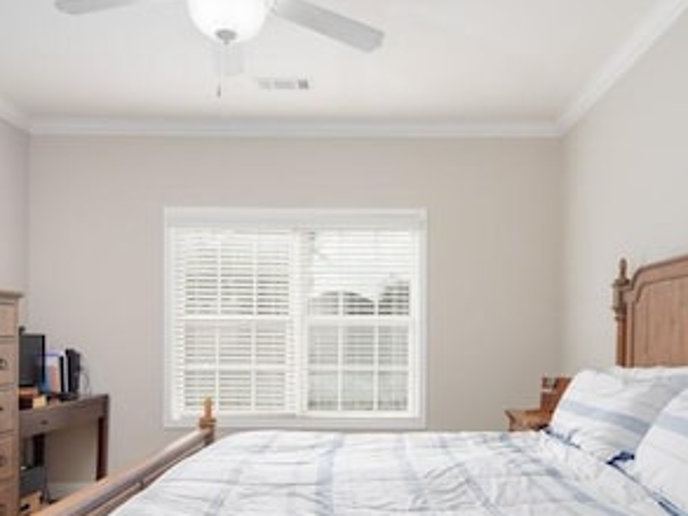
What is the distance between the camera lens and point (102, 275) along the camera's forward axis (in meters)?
4.84

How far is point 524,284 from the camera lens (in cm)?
469

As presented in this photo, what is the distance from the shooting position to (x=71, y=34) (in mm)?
3552

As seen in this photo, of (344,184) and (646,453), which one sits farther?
(344,184)

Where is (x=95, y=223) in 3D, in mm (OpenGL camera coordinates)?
(-1636, 203, -4861)

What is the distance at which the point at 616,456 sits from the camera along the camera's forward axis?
223 centimetres

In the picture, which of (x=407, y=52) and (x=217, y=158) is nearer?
(x=407, y=52)

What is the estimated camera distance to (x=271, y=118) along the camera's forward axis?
15.5ft

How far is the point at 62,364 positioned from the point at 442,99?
284 centimetres

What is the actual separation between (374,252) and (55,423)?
223 cm

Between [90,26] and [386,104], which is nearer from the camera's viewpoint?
[90,26]

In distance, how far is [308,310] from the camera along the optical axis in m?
4.84

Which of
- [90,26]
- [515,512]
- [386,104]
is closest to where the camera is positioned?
[515,512]

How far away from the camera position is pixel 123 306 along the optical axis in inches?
189

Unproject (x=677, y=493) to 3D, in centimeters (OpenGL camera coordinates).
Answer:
(80, -57, -165)

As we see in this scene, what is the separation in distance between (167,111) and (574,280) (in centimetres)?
274

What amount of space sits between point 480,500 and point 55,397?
129 inches

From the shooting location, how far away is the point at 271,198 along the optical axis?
4819mm

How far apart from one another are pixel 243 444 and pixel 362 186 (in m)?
2.43

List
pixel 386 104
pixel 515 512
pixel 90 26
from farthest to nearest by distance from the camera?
pixel 386 104
pixel 90 26
pixel 515 512

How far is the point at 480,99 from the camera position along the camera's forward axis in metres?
4.31

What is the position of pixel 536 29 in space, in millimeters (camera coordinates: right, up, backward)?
(880, 1024, -3368)

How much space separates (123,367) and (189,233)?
0.99 m
